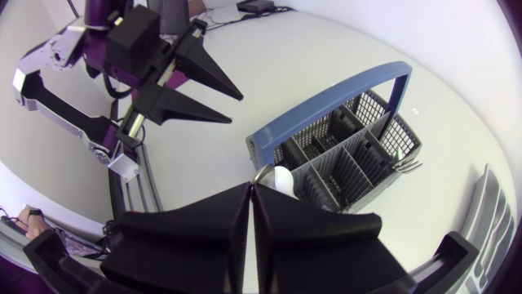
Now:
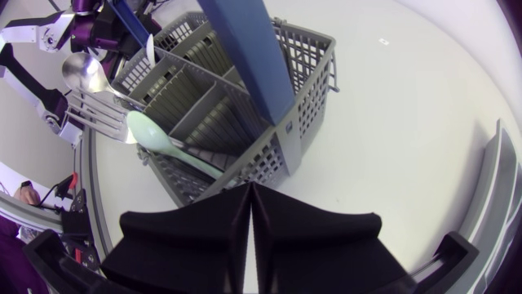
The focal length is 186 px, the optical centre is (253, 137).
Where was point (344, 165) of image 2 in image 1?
[399, 203]
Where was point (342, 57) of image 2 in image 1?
hidden
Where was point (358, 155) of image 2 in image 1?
[405, 197]
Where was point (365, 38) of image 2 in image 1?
[404, 108]
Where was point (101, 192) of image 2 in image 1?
hidden
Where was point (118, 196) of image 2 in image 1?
hidden
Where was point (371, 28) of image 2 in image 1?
[406, 98]
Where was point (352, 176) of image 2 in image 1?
[403, 210]
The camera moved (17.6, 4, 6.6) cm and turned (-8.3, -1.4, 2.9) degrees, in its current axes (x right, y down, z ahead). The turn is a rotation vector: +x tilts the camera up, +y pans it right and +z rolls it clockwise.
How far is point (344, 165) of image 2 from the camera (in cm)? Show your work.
Same point in image 1: (399, 203)
Lens distortion: too large to triangulate
Depth by eye ≈ 18.7 cm
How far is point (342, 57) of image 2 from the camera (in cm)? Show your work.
Same point in image 1: hidden, so can't triangulate
Depth by eye ≈ 25.1 cm
